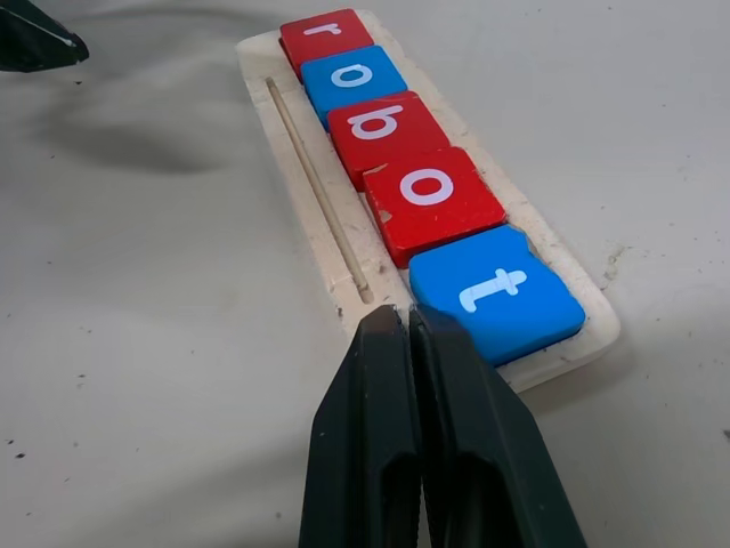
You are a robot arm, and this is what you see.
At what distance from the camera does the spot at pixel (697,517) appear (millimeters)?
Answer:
About 84 millimeters
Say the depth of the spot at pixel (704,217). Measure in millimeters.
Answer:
About 122 millimeters
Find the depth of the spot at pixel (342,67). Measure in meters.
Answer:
About 0.163 meters
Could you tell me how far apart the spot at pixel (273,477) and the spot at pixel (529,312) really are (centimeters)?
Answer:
About 6.6 centimeters
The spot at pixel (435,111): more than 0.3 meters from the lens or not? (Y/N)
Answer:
N
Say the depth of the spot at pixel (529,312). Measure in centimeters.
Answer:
About 10.0 centimeters
